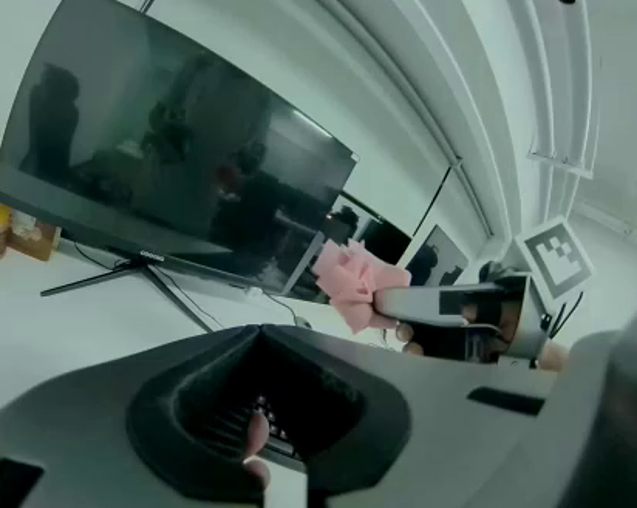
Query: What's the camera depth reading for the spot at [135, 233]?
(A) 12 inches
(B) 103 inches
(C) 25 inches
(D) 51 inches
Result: A
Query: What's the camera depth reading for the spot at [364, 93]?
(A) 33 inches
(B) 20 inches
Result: A
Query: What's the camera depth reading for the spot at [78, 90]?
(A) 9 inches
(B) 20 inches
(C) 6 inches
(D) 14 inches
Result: C
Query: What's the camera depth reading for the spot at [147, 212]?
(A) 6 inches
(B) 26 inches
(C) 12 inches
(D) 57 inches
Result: C
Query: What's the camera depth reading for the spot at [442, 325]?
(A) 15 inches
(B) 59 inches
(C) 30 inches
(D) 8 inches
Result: D
